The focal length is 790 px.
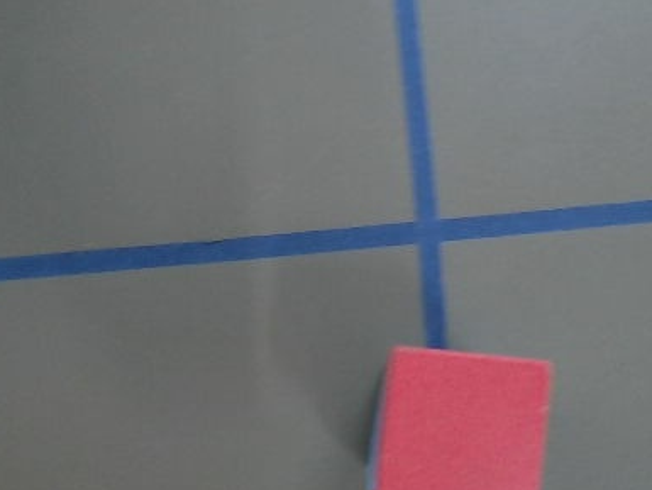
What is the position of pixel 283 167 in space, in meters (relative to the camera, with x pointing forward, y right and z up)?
(0.359, -0.019, 0.035)

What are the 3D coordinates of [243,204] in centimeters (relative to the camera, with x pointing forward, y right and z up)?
(35.8, -3.7, 1.8)

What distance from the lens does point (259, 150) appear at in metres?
0.360

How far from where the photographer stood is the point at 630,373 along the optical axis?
1.115ft

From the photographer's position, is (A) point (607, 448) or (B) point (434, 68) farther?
(B) point (434, 68)

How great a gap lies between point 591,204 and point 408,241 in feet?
0.278

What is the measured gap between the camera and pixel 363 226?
35.4 cm

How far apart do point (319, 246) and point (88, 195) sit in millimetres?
105

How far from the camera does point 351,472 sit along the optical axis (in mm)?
343

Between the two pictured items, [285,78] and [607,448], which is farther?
[285,78]

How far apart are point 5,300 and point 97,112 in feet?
0.305

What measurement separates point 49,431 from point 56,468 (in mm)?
17

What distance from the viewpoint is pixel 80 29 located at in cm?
37.1

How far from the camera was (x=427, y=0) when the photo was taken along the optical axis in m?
0.363

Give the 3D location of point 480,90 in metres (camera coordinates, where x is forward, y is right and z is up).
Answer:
(0.358, 0.070, 0.070)

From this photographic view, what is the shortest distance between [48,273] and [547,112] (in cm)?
23.6

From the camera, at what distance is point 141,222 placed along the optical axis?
360 millimetres

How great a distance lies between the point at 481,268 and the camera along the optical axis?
1.144ft

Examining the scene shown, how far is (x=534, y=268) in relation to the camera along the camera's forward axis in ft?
1.140

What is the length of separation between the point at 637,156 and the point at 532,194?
0.051 m
